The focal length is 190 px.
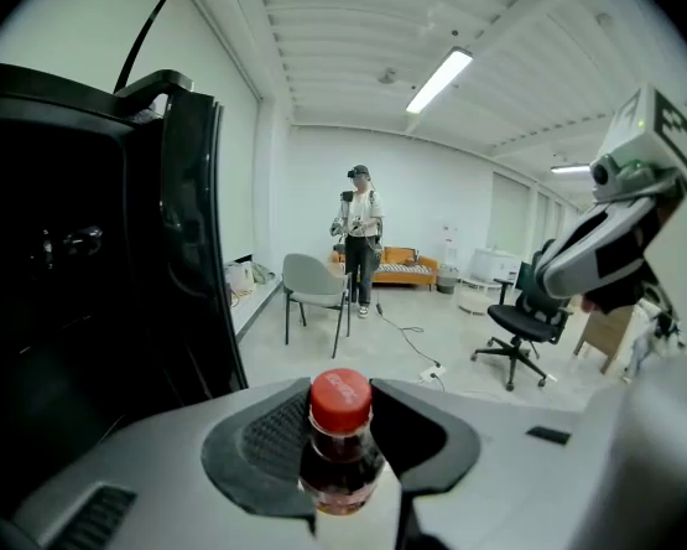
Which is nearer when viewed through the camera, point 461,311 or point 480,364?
point 480,364

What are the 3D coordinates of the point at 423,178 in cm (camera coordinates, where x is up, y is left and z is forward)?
(182.9, -151.5, 319.4)

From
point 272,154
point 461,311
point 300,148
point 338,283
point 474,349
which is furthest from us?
point 300,148

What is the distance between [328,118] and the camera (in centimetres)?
271.1

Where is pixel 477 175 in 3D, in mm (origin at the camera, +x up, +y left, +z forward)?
(2167, -2845, 3273)

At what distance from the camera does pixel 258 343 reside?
1475 mm

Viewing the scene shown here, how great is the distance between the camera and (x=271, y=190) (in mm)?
2220

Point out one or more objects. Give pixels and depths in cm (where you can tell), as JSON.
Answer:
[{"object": "grey chair", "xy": [312, 286], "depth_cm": 122.1}, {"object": "bottle", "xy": [341, 447]}]

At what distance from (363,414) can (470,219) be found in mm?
4512

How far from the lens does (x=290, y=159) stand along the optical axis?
287.2cm

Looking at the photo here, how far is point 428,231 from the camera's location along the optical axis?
3.442 m

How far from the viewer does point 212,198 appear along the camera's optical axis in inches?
4.96

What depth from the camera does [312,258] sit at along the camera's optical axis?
1123 millimetres

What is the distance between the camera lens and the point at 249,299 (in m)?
1.700

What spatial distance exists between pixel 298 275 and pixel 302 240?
2.152m

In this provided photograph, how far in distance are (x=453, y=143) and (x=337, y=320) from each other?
394.4cm

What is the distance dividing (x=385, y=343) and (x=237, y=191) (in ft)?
6.967

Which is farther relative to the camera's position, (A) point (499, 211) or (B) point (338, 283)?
(A) point (499, 211)
